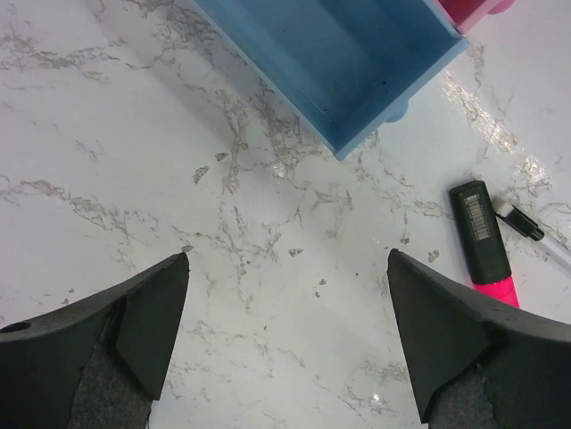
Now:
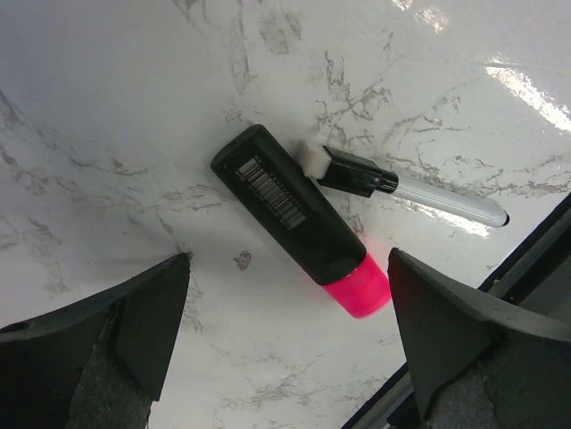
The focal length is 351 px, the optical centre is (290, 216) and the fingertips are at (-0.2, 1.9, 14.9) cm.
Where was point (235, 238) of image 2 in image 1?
[436, 239]
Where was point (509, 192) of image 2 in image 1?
out of view
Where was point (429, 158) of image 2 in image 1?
[563, 230]
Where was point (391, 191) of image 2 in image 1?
[537, 240]
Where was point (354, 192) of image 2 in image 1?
[519, 231]
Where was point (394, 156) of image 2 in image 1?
[543, 222]
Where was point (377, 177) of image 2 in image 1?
[534, 228]
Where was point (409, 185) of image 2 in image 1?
[549, 240]
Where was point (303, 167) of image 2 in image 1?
[495, 209]
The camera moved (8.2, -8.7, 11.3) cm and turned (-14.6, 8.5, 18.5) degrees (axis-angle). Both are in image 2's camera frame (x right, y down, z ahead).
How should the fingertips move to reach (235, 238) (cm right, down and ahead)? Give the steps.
Same point in image 1: (436, 239)
Lens distortion: small
Without the rotation = (436, 239) rotated by (14.6, -8.5, -18.5) degrees = (368, 112)
Disparity in x = 368 − 235 = 133 px
Pixels from centre = 368 − 290 = 78 px
Depth = (focal length × move right − pixels from centre × move ahead) / disparity = (351 × 8.2 − 78 × 11.3) / 133 = (2878.2 − 881.4) / 133 = 1996.8 / 133 = 15.0 cm
Right of the camera = (x − centre x) × depth / focal length = (235 − 290) × 15.0 / 351 = -2.4 cm
Down from the camera = (y − centre y) × depth / focal length = (238 − 216) × 15.0 / 351 = 0.9 cm
Offset = (right, down, depth) − fingertips = (-2.4, 0.9, 15.0) − (-0.2, 1.9, 14.9) = (-2.2, -1.0, 0.1) cm
Would the fingertips close on that exact spot? maybe
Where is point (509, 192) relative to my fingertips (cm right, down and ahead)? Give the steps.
Same point in image 1: out of view, so can't triangulate
Depth by eye ≈ 17.0 cm
Right of the camera = (x − centre x) × depth / focal length = (509 − 290) × 17.0 / 351 = 10.6 cm
Down from the camera = (y − centre y) × depth / focal length = (192 − 216) × 17.0 / 351 = -1.2 cm
Offset = (right, down, depth) − fingertips = (10.6, -1.2, 17.0) − (-0.2, 1.9, 14.9) = (10.8, -3.1, 2.1) cm
Would the fingertips close on that exact spot? no
